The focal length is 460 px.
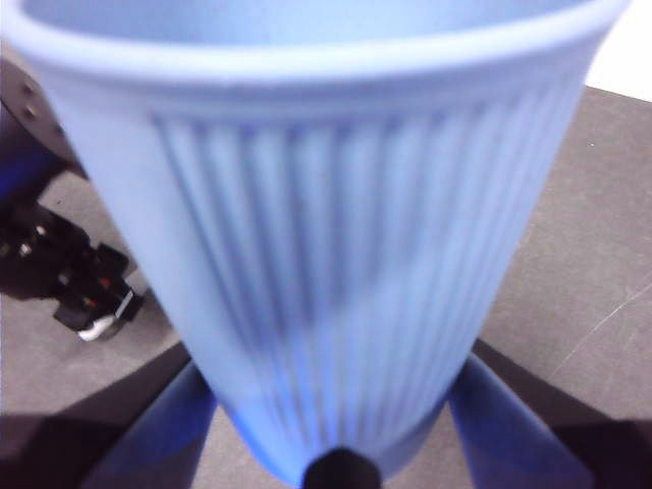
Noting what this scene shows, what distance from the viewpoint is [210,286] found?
0.063 meters

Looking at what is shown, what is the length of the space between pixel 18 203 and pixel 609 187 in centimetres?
57.6

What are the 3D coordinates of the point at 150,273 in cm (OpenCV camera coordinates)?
(-2.7, 0.5, 6.9)

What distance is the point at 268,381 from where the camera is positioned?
7.7 cm

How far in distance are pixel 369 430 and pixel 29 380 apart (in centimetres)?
37.8

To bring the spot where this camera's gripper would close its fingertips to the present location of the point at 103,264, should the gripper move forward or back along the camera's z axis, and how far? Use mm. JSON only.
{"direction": "forward", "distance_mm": 215}

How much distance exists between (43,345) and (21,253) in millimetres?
132

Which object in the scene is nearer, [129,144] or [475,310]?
[129,144]

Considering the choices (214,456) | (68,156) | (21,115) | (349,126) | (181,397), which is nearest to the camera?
(349,126)

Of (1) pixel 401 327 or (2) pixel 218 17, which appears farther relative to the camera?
(2) pixel 218 17

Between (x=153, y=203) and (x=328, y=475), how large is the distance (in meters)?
0.054

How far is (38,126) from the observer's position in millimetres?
252

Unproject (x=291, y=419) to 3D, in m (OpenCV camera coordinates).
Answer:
(-0.008, 0.032, 0.083)

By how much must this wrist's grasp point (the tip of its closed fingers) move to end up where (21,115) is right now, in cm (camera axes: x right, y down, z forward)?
(-16.6, -9.4, 11.1)

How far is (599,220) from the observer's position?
1.653ft

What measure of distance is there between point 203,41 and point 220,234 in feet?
0.211

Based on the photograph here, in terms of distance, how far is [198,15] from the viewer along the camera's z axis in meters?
0.098

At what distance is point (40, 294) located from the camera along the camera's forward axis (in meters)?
0.313

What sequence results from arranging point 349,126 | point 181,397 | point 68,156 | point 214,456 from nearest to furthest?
1. point 349,126
2. point 181,397
3. point 68,156
4. point 214,456

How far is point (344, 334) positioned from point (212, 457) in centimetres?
31.4

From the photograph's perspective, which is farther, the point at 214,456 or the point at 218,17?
the point at 214,456

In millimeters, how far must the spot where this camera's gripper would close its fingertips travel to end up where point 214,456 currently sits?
254

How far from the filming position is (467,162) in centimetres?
5.2

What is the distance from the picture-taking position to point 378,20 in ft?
0.356

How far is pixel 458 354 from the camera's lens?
0.279 feet

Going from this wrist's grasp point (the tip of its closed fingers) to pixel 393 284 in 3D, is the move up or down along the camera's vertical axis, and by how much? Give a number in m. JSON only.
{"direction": "up", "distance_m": 0.020}

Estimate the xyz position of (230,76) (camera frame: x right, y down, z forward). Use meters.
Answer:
(-0.010, -0.015, 0.043)
